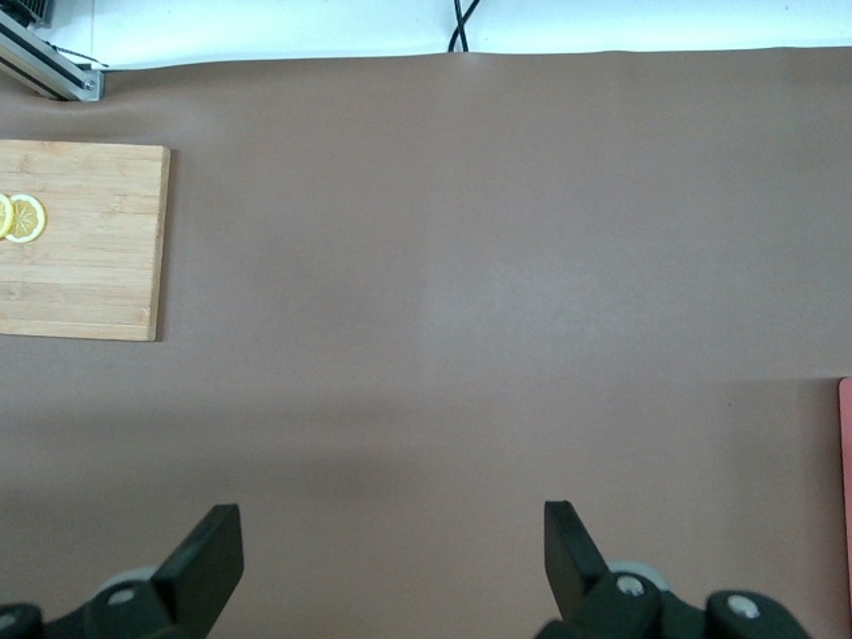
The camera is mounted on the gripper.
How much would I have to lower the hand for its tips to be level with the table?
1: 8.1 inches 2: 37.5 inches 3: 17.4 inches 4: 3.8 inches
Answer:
3
